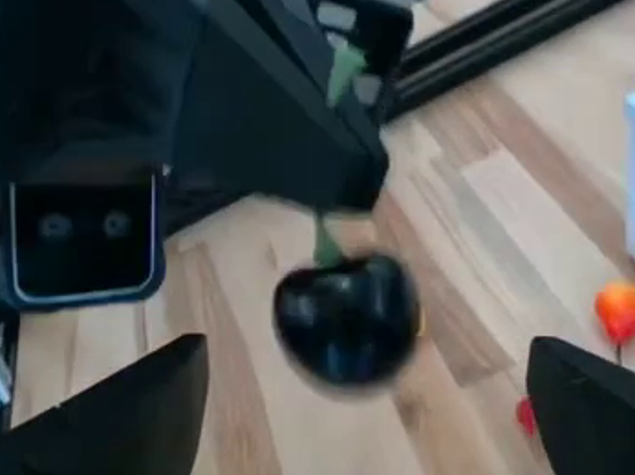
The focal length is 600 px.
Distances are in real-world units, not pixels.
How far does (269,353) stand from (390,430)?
0.119 metres

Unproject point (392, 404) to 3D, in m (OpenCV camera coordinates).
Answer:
(0.050, 0.113, 0.396)

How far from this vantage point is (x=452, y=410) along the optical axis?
37.8 centimetres

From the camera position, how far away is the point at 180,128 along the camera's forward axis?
11.1cm

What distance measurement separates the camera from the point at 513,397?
0.369 metres

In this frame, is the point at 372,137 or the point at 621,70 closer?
the point at 372,137

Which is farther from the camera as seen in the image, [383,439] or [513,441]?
[383,439]

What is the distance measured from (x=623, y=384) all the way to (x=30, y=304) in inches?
5.45

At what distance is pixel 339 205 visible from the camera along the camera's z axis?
97 mm

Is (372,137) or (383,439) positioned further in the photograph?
(383,439)

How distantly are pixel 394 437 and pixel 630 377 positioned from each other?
0.314m

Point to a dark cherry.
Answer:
(350, 322)

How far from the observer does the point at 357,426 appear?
0.395m

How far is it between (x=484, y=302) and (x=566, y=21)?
31.8cm

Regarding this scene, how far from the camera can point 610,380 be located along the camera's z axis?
0.084 m

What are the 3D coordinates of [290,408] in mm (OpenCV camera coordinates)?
(-20, 123, 422)

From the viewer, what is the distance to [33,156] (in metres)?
0.123

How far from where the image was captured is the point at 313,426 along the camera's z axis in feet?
1.333
